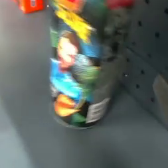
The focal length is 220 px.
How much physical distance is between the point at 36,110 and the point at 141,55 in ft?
0.49

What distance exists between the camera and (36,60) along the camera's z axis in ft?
1.17

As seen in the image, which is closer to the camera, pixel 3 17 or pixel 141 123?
pixel 141 123

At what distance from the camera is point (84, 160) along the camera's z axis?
244 millimetres

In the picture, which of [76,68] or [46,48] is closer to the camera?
[76,68]

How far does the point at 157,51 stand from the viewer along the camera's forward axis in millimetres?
242

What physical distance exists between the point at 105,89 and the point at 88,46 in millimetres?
60

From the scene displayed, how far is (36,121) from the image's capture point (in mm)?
275

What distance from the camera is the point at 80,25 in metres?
0.17

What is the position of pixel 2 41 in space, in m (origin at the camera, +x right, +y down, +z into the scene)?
(-0.151, -0.079, 0.387)

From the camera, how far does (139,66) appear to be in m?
0.27

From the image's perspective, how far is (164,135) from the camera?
0.28 meters

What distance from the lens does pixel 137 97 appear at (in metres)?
0.30

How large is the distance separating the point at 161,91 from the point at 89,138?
15.9 centimetres

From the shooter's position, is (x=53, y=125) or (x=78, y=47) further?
(x=53, y=125)

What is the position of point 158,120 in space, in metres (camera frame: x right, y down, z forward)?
(0.092, 0.046, 0.287)

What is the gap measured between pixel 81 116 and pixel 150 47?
107 millimetres
